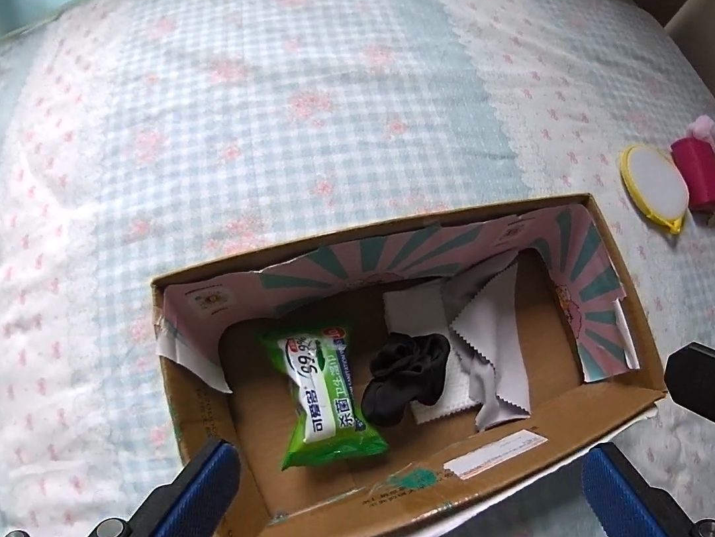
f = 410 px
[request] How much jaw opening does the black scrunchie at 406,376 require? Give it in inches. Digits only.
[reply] 2.2
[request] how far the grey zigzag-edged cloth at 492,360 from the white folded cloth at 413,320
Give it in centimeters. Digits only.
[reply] 7.0
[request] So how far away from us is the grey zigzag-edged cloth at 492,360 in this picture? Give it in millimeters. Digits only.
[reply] 311
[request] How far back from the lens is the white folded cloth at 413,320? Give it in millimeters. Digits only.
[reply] 326
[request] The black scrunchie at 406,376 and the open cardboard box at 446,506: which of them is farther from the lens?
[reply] black scrunchie
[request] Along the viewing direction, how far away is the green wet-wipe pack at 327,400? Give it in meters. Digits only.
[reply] 0.260
